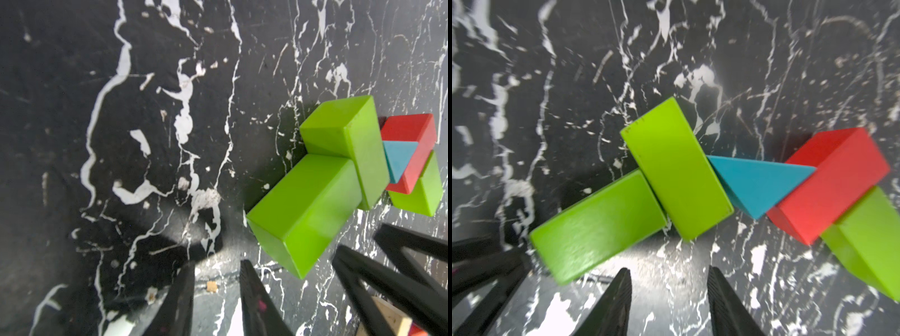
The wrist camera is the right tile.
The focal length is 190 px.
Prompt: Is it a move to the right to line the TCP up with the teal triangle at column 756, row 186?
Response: Yes

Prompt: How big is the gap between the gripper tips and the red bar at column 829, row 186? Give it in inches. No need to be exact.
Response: 4

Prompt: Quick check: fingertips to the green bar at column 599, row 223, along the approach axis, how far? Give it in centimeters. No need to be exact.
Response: 1

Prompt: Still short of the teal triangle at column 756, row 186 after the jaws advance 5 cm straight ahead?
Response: No

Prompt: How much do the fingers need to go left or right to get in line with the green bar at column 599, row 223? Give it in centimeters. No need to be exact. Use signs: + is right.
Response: -4

